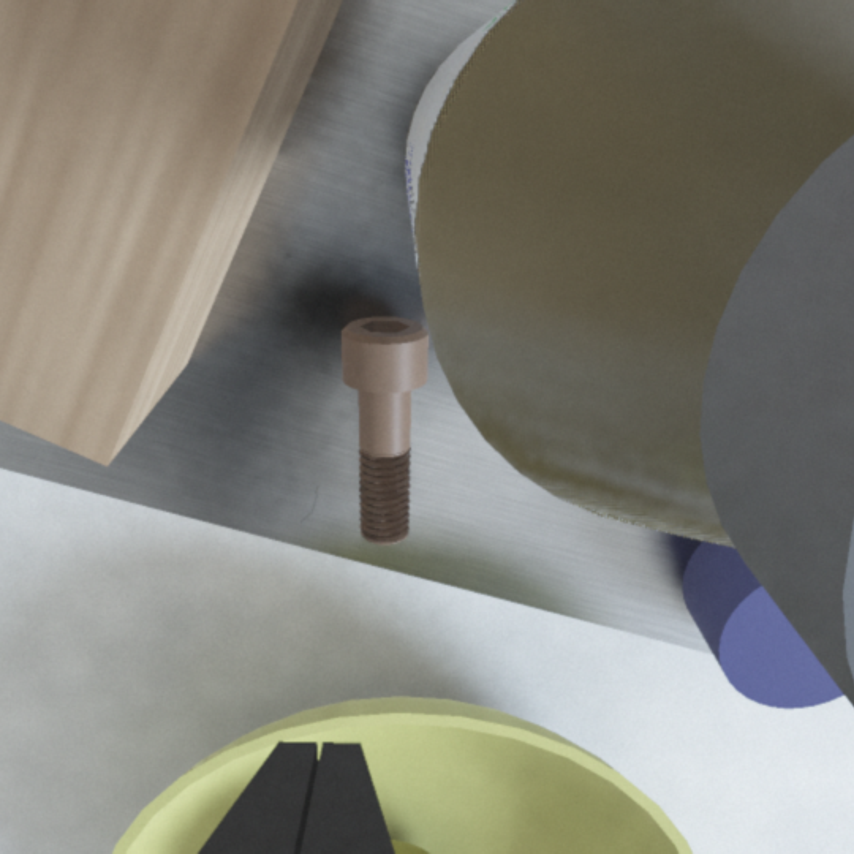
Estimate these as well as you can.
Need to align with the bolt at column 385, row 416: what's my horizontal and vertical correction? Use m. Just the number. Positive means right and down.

(0.007, -0.027)

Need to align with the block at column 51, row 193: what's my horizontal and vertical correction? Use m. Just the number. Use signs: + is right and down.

(-0.040, -0.075)

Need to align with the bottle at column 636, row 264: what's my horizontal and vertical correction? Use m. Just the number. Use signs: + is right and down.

(0.024, -0.074)

